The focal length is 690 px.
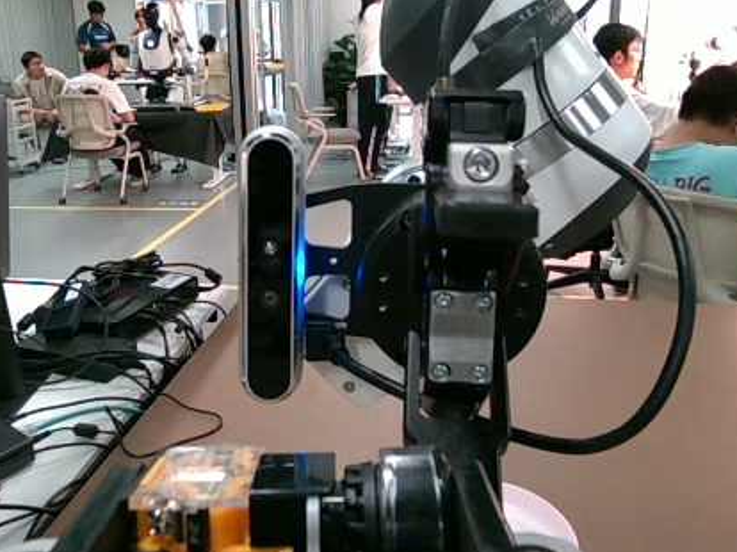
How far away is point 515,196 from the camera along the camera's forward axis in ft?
0.852

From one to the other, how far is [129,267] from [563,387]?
32.73 inches

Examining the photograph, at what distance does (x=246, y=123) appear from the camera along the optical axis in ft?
4.300

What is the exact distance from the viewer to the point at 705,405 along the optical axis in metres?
1.012

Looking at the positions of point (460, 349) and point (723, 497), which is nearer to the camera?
point (460, 349)

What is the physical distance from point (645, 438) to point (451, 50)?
28.66 inches

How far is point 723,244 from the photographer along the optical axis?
173.4cm

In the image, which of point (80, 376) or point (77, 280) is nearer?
point (80, 376)

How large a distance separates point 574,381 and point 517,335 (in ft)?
2.634

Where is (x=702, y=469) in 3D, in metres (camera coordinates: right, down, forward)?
(0.404, 0.233, 0.864)

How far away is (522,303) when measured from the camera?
32.5 centimetres

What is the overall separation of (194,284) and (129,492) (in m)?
1.209

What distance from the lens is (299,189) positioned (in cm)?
28.3

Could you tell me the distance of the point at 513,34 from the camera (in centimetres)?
36.9

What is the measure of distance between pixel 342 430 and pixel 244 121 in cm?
65.4

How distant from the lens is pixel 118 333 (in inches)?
44.57

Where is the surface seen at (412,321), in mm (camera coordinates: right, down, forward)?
(21, 22, 341)

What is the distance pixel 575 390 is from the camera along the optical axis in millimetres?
1059

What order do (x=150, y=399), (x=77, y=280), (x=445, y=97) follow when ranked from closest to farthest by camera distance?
(x=445, y=97)
(x=150, y=399)
(x=77, y=280)

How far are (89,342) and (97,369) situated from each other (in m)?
0.066

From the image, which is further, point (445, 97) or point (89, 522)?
point (445, 97)

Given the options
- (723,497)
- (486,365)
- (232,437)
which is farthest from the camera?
(232,437)

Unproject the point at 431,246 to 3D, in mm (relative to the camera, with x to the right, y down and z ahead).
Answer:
(26, -13, 289)
